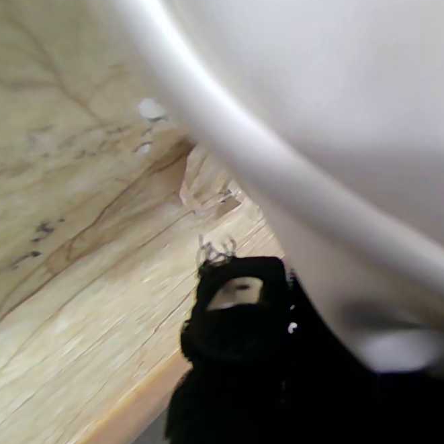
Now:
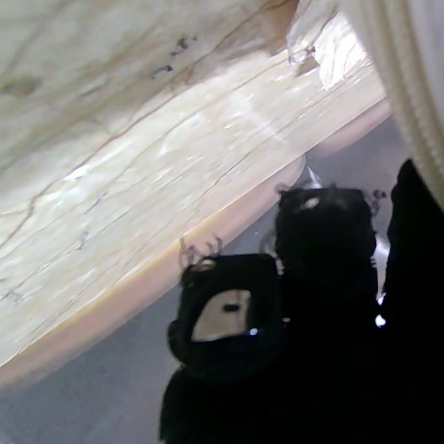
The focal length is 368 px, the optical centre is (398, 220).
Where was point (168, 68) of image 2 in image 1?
[35, 253]
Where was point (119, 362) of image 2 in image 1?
out of view
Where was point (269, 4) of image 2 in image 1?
[154, 168]
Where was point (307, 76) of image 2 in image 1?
[235, 212]
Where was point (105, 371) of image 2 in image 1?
out of view
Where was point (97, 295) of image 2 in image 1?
out of view
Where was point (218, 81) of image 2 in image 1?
[114, 246]
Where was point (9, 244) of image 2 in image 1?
out of view
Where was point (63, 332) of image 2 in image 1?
out of view
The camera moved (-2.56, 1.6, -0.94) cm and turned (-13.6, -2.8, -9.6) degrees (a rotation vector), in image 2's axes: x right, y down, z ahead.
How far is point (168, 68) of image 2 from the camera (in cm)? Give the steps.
Match in image 1: (35, 253)
Lens distortion: too large to triangulate
Depth by eye: about 11.8 cm
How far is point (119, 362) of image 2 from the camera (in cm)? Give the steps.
Match in image 1: out of view, so can't triangulate
Depth by eye: about 34.4 cm
